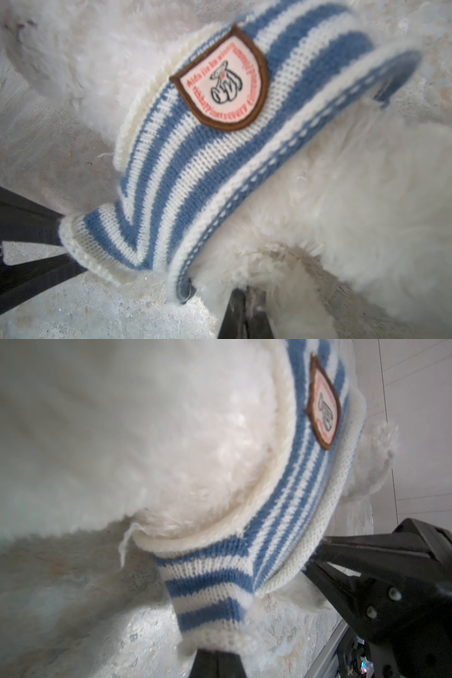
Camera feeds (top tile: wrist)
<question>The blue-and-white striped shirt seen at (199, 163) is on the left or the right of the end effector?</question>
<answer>left</answer>
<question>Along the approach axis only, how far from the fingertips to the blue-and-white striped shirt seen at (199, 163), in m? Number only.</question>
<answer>0.006</answer>
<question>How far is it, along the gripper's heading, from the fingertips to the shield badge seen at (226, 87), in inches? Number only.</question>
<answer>0.6</answer>
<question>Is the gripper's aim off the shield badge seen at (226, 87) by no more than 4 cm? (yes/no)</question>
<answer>No.</answer>
